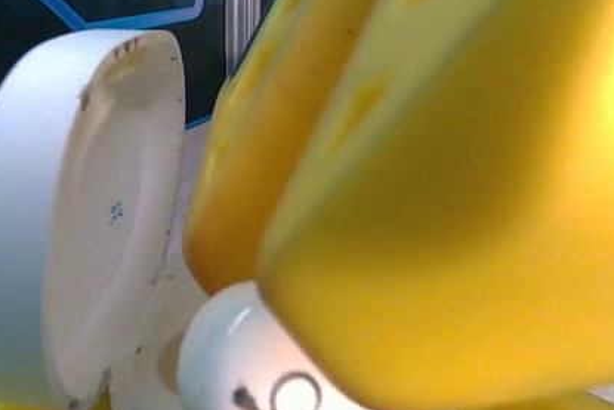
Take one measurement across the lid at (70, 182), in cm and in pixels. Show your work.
Physical size ~ 3.8 cm
Opposite edges: (29, 404), (99, 30)
Size in the image = sqrt((99 - 29)**2 + (404 - 30)**2) = 380 px
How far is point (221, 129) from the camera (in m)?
0.08
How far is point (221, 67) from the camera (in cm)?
89.7
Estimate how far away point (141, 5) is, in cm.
73.0
